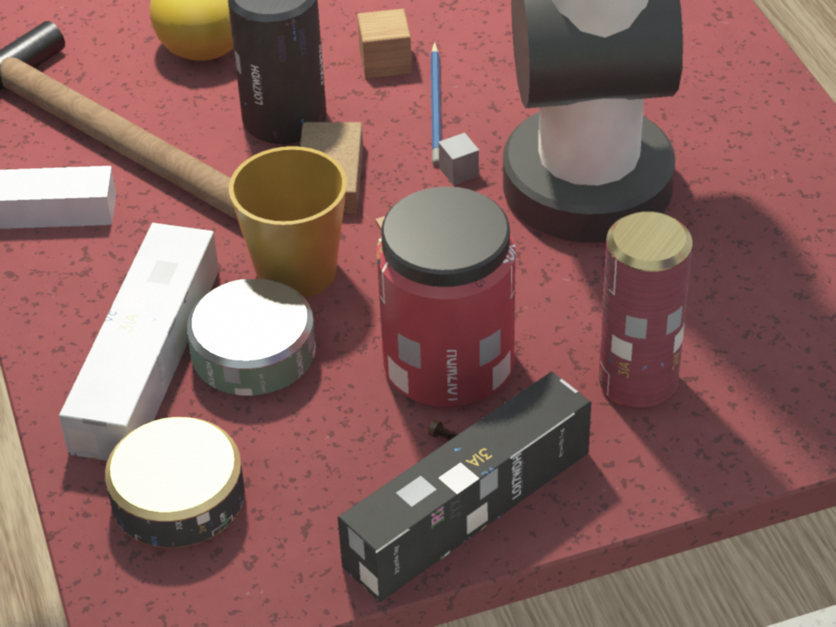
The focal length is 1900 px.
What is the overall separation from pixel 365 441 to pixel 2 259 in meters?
0.32

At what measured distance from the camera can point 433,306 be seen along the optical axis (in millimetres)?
1190

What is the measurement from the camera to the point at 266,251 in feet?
4.27

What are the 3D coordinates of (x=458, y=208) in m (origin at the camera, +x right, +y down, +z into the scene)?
(0.026, -0.067, 1.213)

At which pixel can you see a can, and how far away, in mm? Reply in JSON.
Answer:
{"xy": [643, 308], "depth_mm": 1186}

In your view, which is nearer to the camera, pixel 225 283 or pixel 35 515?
pixel 225 283

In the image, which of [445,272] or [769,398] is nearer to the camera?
[445,272]

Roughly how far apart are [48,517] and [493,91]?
1.691 feet

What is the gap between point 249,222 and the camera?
50.56 inches

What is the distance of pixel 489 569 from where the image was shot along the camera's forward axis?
3.827 feet

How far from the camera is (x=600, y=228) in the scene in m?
1.36

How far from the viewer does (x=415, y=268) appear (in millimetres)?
1177

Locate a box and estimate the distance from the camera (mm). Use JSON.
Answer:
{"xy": [139, 340], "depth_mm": 1259}

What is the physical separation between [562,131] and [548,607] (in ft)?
2.88

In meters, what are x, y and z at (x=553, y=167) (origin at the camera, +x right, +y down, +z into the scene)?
(0.097, -0.105, 1.367)

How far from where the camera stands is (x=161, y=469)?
1184 millimetres

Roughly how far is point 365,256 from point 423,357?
0.16 meters

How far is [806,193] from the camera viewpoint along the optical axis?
4.600 ft

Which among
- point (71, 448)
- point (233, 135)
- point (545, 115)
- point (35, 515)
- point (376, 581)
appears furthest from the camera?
point (35, 515)
